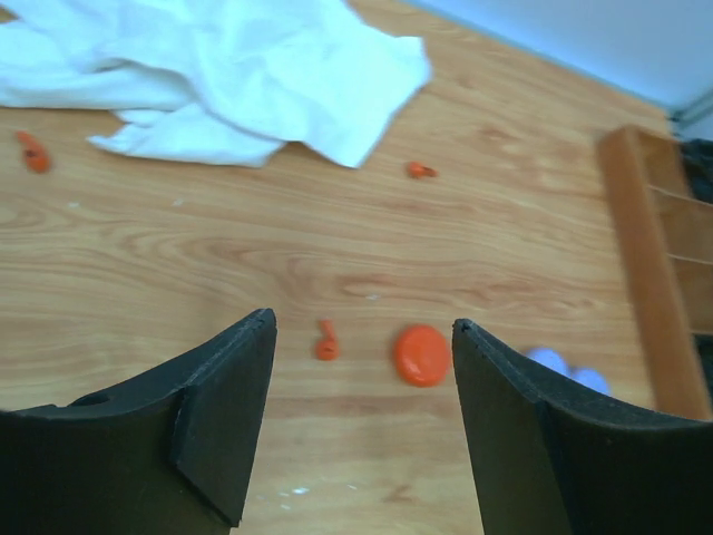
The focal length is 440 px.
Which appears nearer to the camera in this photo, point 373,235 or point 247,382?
point 247,382

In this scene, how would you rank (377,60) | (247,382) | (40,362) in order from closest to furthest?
(247,382)
(40,362)
(377,60)

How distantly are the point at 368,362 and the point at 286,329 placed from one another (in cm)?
6.9

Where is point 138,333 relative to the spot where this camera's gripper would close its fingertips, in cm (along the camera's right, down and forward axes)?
(-14.5, 2.2, 13.0)

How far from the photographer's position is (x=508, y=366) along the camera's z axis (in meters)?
0.098

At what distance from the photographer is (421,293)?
38.1 cm

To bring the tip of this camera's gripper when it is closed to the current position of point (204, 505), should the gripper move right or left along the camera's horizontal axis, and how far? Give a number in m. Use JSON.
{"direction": "left", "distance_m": 0.032}

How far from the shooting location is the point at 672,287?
459 mm

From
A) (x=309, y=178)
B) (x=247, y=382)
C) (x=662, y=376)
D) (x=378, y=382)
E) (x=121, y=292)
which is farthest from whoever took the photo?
(x=662, y=376)

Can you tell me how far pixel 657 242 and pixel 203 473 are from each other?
0.536m

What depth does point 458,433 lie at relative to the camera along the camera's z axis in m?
0.353

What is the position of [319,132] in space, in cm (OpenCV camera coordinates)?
(-3.6, -11.4, 35.6)

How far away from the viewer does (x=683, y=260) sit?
1.627ft

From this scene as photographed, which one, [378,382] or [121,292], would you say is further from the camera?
[378,382]

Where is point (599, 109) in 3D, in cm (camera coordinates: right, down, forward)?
(33.0, -22.6, 60.2)

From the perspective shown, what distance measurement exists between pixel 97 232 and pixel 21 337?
0.077 meters

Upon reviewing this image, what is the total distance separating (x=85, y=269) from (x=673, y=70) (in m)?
0.807

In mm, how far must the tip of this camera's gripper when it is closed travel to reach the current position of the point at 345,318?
195

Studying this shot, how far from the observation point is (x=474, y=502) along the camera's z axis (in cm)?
34.0

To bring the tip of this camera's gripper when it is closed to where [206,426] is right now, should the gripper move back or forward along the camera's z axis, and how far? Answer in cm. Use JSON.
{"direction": "back", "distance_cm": 6.0}

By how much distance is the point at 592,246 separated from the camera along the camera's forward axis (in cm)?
50.0

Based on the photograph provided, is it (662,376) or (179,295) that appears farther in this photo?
(662,376)

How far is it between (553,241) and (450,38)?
0.265m

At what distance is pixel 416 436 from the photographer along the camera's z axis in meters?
0.337

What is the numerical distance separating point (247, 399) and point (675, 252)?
59.9cm

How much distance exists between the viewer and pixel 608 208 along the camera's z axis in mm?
536

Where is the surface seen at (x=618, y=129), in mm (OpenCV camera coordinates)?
(317, -176, 535)
